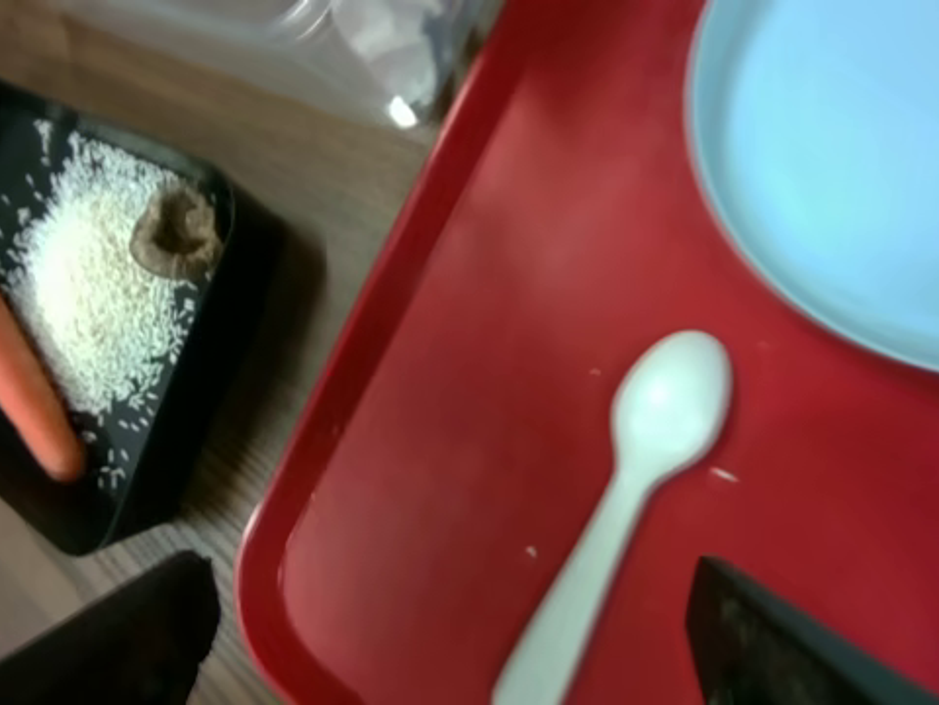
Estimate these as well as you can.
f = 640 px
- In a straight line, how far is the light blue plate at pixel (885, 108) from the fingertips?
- About 218 mm straight-line.
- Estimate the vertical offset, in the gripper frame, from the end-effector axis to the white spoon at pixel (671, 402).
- The up/down offset of the white spoon at pixel (671, 402) from the tool axis, in the gripper frame, is 35 mm down.
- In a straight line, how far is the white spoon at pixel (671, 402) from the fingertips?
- About 146 mm straight-line.
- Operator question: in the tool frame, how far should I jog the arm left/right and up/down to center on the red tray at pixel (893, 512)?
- Aligning the claw with the red tray at pixel (893, 512) in the gripper's frame takes 139 mm to the right and 56 mm down.
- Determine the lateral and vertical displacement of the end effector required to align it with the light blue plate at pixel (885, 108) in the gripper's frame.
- Move 145 mm to the right and 58 mm up.
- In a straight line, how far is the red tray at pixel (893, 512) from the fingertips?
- About 173 mm straight-line.
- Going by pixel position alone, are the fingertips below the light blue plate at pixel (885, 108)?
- Yes.
